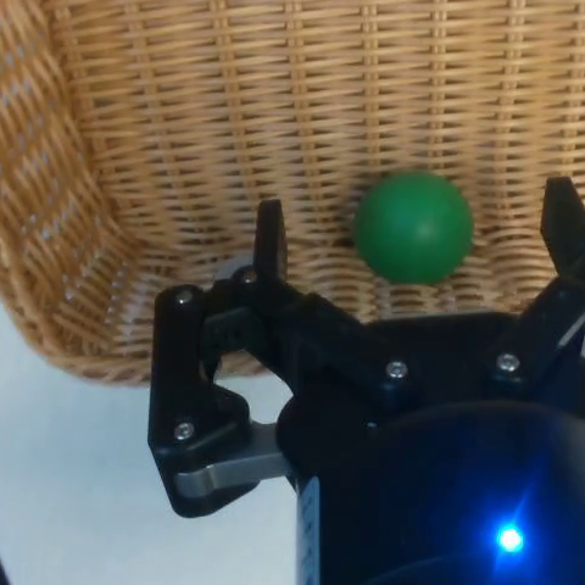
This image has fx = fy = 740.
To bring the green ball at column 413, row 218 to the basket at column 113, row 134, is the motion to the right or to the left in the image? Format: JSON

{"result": "left"}

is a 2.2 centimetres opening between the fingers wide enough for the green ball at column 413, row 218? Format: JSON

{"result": false}

